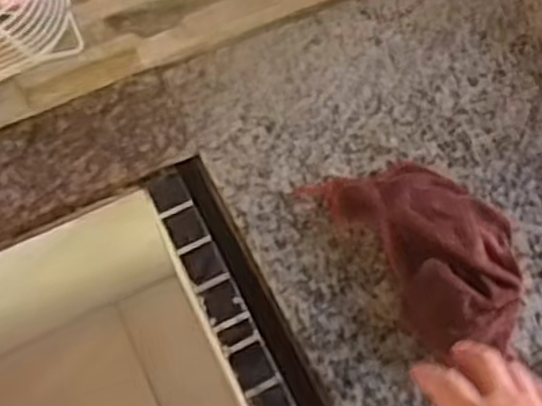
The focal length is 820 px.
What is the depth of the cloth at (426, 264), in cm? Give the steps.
Endpoints: (365, 175), (509, 354)
Actual size ≈ 20.1 cm
Apparent size = √((509 − 365)² + (354 − 175)²) = 230 px
Depth = focal length × actual size / apparent size = 820 × 20.1 / 230 = 71.7 cm
